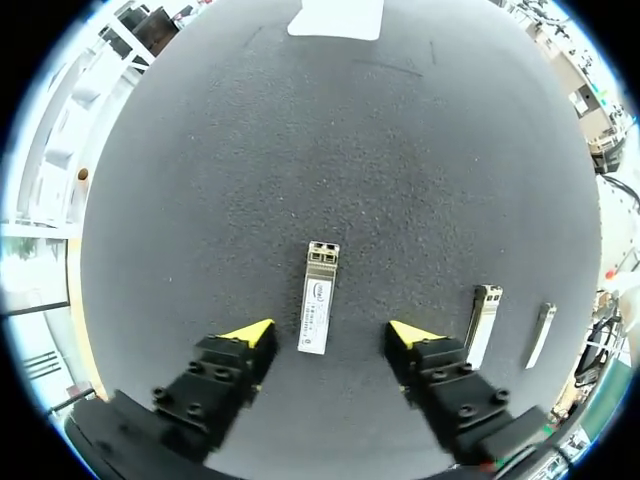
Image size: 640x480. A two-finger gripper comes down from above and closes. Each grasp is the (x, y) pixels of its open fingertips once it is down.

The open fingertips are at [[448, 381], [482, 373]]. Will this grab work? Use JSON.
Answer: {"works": false, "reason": "misses"}

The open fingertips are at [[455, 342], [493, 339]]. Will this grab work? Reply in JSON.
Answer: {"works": true}

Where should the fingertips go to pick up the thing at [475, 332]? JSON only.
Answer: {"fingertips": [[448, 343], [504, 314]]}

